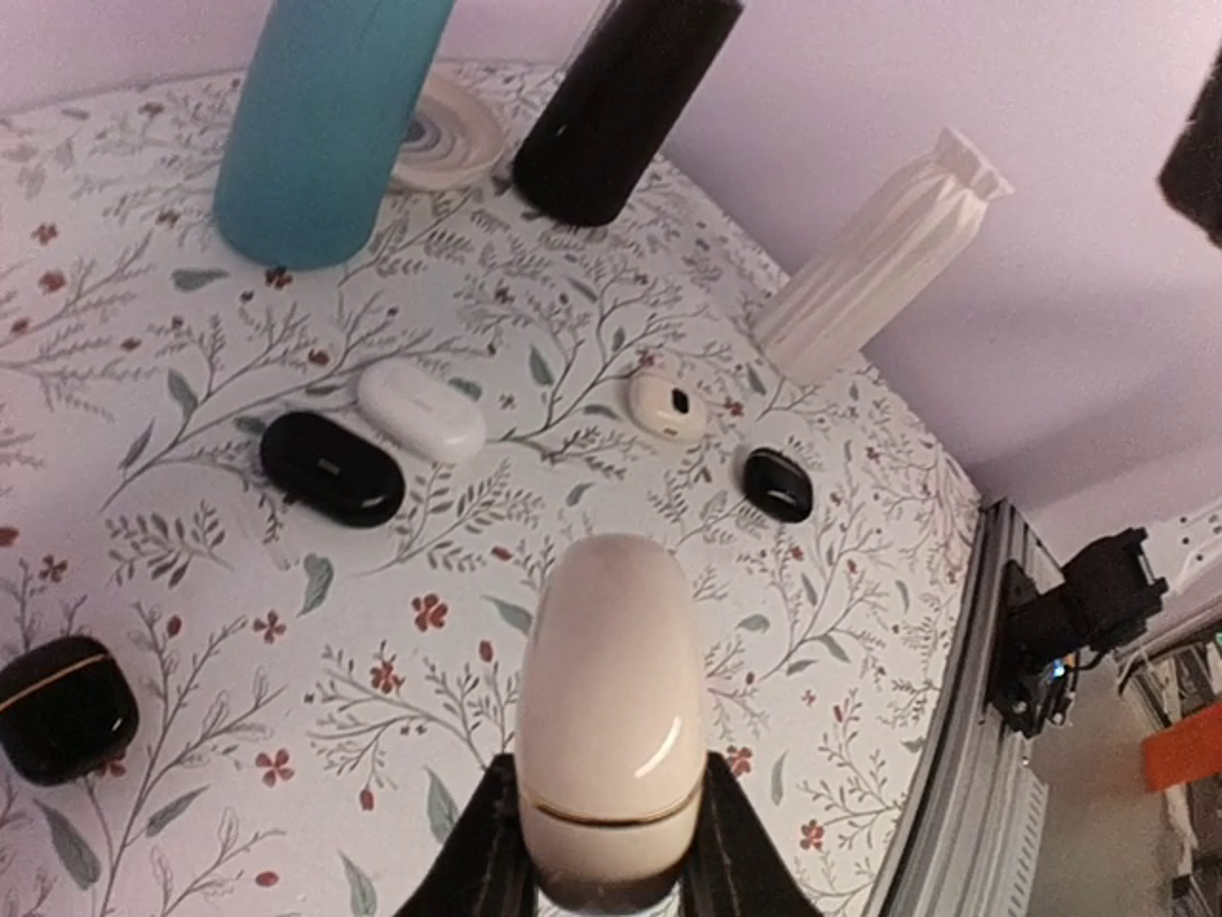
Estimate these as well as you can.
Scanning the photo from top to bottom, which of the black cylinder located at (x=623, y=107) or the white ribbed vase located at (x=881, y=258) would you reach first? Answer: the black cylinder
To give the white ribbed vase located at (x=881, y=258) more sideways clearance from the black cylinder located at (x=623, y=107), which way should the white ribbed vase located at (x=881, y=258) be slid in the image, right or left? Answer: right
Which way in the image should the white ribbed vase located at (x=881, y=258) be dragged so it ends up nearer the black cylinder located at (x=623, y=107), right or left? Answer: left
